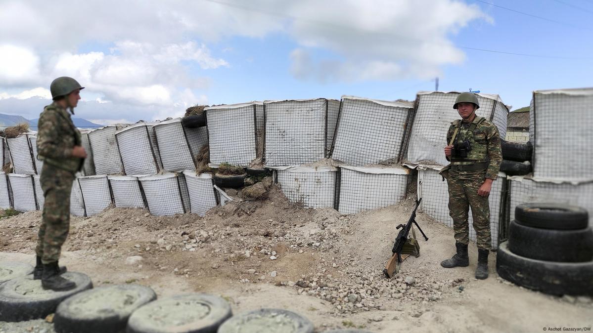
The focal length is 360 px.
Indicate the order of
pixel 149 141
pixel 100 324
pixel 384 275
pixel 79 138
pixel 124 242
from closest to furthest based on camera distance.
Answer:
pixel 100 324 → pixel 79 138 → pixel 384 275 → pixel 124 242 → pixel 149 141

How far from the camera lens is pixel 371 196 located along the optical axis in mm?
5711

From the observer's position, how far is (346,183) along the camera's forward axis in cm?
587

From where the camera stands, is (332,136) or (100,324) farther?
(332,136)

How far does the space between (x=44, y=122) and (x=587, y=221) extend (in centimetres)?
517

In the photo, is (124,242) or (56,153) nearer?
(56,153)

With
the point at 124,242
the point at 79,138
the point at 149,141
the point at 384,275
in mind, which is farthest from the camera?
the point at 149,141

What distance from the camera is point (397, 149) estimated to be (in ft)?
18.9

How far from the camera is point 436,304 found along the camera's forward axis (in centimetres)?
363

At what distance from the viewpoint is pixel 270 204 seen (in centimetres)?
630

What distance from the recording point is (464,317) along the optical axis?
3.24 meters

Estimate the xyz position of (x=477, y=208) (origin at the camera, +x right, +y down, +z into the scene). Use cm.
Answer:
(202, 47, 406)

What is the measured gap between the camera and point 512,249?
365 cm

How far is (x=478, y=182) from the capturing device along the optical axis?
13.3 feet

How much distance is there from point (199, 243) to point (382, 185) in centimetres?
290

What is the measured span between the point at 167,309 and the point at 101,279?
148cm

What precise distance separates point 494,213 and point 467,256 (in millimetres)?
654

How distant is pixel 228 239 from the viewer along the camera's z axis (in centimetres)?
551

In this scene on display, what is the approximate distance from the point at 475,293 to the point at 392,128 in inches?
113

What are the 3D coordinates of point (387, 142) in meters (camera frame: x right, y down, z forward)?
(1.46, -0.39, 5.81)

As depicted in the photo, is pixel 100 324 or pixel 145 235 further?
pixel 145 235

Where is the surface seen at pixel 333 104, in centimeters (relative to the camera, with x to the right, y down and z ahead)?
(64, -109, 633)

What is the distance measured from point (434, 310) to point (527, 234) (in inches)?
45.4
